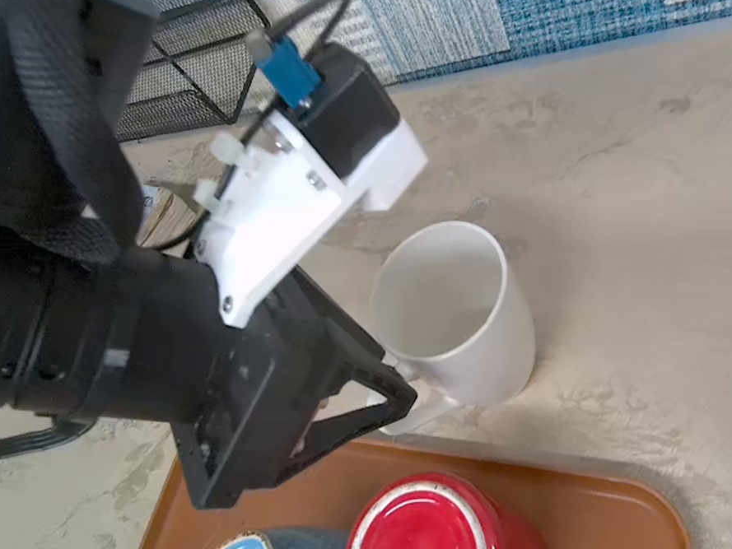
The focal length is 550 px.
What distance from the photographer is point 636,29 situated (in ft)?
1.572

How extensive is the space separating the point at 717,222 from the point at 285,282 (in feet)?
0.937

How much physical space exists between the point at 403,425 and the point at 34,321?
26.0 centimetres

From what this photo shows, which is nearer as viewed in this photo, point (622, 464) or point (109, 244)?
point (109, 244)

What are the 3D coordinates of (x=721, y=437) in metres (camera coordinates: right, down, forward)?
(0.195, 0.084, 0.277)

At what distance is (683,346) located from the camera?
1.020ft

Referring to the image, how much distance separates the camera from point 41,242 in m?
0.165

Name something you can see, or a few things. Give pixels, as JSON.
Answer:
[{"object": "white mug", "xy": [460, 314]}]

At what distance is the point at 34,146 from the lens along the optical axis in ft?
0.496

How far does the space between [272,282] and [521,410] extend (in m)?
0.215

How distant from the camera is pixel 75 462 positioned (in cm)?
54.9

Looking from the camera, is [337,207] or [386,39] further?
[386,39]

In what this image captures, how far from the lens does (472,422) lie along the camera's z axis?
360 millimetres

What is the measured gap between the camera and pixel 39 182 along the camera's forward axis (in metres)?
0.156

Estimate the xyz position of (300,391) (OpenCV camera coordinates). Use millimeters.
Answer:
(-21, 38, 194)

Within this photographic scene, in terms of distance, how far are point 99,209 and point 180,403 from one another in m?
0.071

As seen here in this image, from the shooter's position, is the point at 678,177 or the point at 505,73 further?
the point at 505,73

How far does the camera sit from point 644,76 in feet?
1.405
